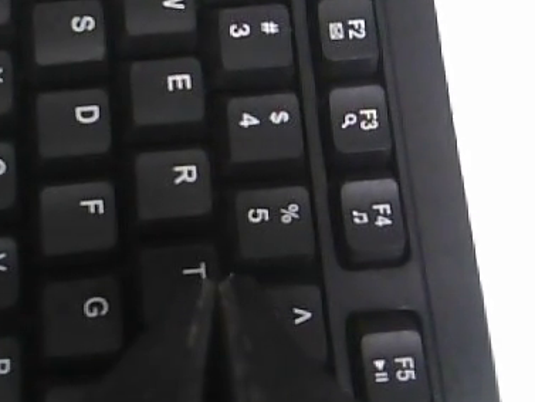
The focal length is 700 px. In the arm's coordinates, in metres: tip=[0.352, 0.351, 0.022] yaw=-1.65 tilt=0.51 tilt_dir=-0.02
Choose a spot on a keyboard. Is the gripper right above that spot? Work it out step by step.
Keyboard: pixel (75, 88)
Going straight down, the gripper lands at: (214, 358)
Error right in the picture ≈ -0.029 m
Error up in the picture ≈ 0.052 m
Picture right, in the arm's axes = (cos(yaw), sin(yaw)) = (cos(-1.65), sin(-1.65)) = (-0.079, -0.997)
Picture up, in the arm's axes = (-sin(yaw), cos(yaw)) = (0.997, -0.079)
Move = error right * picture right + error up * picture up = -0.029 * (-0.079, -0.997) + 0.052 * (0.997, -0.079) = (0.054, 0.025) m
Target = tip + move = (0.352, 0.351) + (0.054, 0.025) = (0.406, 0.376) m
Length of the move = sqrt(0.054^2 + 0.025^2) = 0.060 m
Lined up (within 0.02 m)? 0.060 >= 0.02, so no
